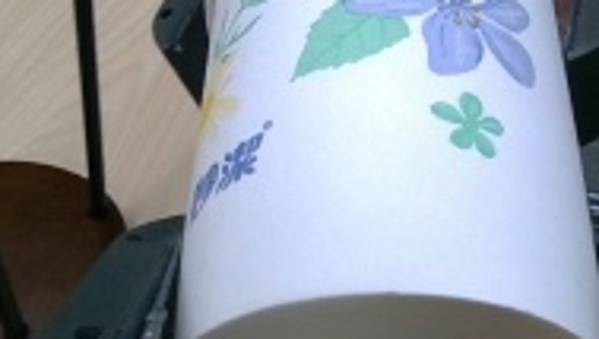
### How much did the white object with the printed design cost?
Can't tell from the photo.

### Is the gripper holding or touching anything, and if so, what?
It seems to be holding a white paper cup with a printed flower design between its dark jaws.

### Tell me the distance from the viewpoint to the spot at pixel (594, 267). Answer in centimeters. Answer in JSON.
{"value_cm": 7.2}

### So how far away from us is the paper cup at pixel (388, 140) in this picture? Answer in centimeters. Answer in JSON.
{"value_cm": 6.7}

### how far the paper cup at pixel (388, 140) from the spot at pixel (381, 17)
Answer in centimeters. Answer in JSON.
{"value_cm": 1.7}

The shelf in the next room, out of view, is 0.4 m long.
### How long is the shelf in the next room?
0.4 m

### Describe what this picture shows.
A close-up of a white cup printed with purple, green and yellow flowers and blue characters, with dark gripper parts on both sides and a light wood-look surface and a dark brown round shape behind it.

